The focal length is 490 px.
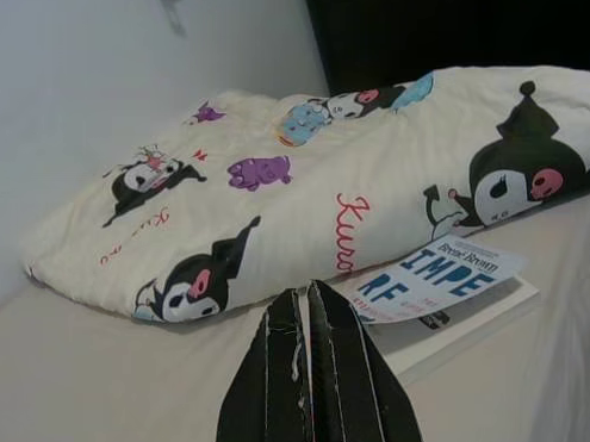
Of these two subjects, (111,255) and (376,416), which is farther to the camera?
(111,255)

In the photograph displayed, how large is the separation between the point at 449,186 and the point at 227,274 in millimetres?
288

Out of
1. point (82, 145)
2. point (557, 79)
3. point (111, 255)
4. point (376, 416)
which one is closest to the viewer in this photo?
point (376, 416)

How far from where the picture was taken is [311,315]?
9.8cm

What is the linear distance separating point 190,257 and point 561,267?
0.44m

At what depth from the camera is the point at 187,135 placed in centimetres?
104.3

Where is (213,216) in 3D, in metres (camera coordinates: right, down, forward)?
(-0.127, -0.007, 0.762)

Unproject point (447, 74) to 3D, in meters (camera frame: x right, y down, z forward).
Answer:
(0.225, -0.216, 0.731)

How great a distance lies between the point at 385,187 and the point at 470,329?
19.9cm

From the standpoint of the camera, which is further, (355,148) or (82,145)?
(82,145)

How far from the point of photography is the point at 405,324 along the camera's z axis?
508mm

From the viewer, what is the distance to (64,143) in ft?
2.98

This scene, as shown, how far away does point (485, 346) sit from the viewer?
471 mm

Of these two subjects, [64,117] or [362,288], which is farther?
[64,117]

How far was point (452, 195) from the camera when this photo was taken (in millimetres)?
585

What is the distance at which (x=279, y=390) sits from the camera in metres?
0.08

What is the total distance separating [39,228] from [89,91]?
0.935ft

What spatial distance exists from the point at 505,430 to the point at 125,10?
3.229 ft

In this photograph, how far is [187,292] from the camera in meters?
0.62

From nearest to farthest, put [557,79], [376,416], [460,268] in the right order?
[376,416] → [460,268] → [557,79]

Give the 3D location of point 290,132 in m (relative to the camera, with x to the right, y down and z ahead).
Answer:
(-0.009, -0.169, 0.937)

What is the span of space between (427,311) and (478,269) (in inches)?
3.39

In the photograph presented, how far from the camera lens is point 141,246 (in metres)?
0.77
